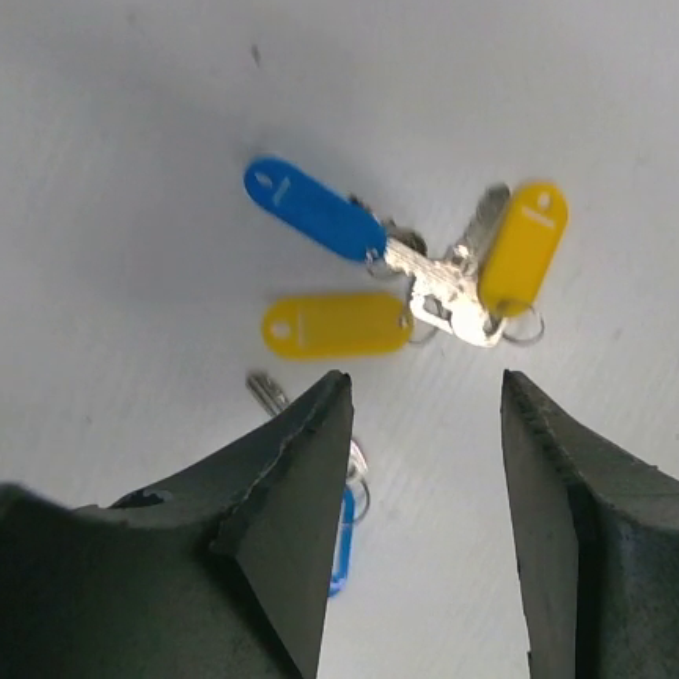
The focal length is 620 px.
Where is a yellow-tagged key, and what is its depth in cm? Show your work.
Position in the image: (533, 223)
Opposite edges: (497, 313), (550, 183)
Apparent span = √((550 - 497)² + (313 - 183)²) = 140 px
Actual span ≈ 4.8 cm
Depth = focal length × actual span / apparent span = 620 × 4.8 / 140 = 21.3 cm
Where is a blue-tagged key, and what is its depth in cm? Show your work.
Position in the image: (278, 187)
Opposite edges: (247, 168), (382, 250)
Apparent span = √((382 - 247)² + (250 - 168)²) = 158 px
Actual span ≈ 4.7 cm
Depth = focal length × actual span / apparent span = 620 × 4.7 / 158 = 18.4 cm
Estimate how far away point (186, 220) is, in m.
0.189
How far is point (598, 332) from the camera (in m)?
0.229
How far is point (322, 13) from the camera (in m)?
0.187
